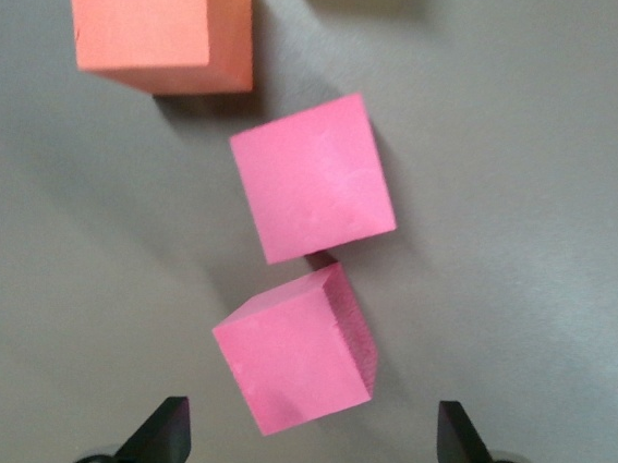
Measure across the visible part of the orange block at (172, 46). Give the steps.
Actual size ≈ 8.3 cm
Endpoints: (75, 46), (252, 46)
Size in pixels = 252 - 75 = 177 px
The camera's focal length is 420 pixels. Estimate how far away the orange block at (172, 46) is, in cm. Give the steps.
Distance from the camera = focal length × actual size / size in pixels = 420 × 8.3 / 177 = 19.7 cm
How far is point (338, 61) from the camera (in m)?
0.229
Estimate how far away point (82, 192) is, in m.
0.261
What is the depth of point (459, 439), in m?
0.124
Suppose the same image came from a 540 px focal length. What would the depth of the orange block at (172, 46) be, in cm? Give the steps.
Distance from the camera = focal length × actual size / size in pixels = 540 × 8.3 / 177 = 25.3 cm
